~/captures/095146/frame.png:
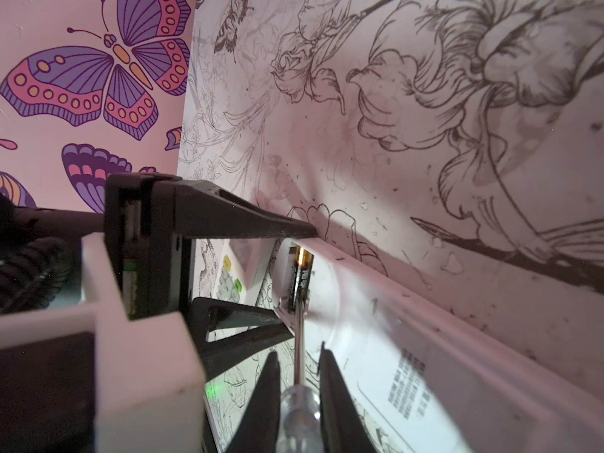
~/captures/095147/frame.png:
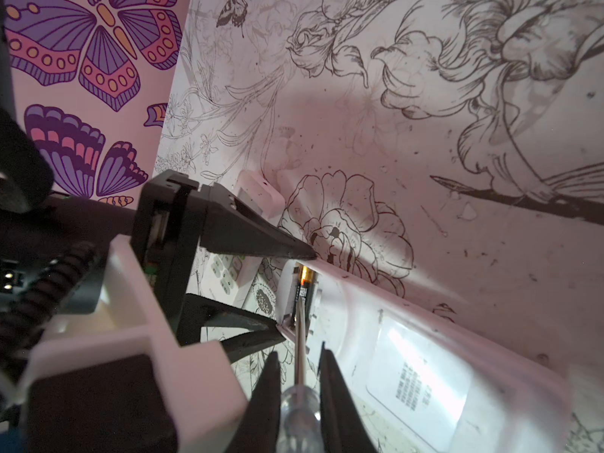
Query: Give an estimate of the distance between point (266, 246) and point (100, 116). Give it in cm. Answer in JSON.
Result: {"result_cm": 42.5}
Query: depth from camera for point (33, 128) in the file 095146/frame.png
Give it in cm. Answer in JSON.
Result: {"result_cm": 35.2}
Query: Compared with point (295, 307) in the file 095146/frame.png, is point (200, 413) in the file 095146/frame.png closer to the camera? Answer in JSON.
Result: {"result": true}
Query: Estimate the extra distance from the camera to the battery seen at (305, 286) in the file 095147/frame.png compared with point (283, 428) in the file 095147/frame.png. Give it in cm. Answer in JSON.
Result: {"result_cm": 10.5}
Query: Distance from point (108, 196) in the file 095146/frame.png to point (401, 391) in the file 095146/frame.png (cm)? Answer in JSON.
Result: {"result_cm": 14.1}
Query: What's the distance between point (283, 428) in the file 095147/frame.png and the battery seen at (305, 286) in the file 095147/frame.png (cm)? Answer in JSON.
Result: {"result_cm": 10.6}
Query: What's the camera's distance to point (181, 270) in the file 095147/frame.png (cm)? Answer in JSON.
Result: {"result_cm": 12.1}
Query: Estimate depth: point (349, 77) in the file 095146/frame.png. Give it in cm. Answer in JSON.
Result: {"result_cm": 13.8}
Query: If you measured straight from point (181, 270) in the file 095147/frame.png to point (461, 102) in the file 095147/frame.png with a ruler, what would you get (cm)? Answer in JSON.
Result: {"result_cm": 15.4}
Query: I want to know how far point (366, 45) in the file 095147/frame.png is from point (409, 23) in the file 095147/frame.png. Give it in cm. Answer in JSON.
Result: {"result_cm": 2.6}
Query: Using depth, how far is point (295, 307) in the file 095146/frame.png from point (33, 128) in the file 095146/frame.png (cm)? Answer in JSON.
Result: {"result_cm": 45.9}
